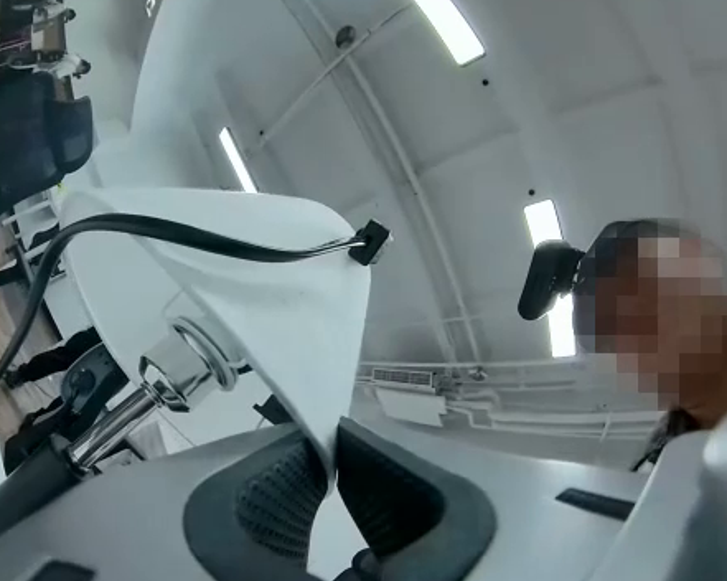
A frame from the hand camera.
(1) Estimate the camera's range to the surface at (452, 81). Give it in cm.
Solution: ~192.0 cm
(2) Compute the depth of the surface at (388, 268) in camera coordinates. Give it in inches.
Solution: ~123.0 in
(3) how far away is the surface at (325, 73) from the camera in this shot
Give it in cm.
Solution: ~184.3 cm
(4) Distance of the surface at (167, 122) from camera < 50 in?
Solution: no
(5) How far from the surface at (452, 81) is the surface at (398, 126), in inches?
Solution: ~27.5 in
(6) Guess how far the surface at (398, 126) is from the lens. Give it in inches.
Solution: ~92.6 in
